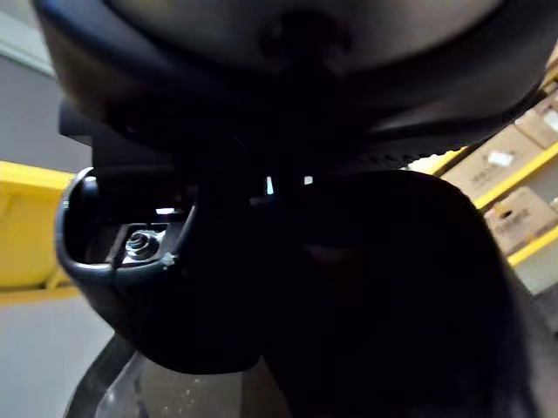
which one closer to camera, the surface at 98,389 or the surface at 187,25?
Going with the surface at 187,25.
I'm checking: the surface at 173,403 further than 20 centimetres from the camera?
No
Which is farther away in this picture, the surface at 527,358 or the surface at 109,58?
The surface at 527,358 is deeper.
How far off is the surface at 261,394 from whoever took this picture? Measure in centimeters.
Looks like 6.2 centimetres.
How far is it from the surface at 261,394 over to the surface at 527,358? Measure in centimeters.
I get 6.8 centimetres.
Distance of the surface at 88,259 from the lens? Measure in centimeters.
The camera is 6.4 centimetres from the surface at 88,259.
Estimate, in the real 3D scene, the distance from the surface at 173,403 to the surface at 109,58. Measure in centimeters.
9.6 centimetres
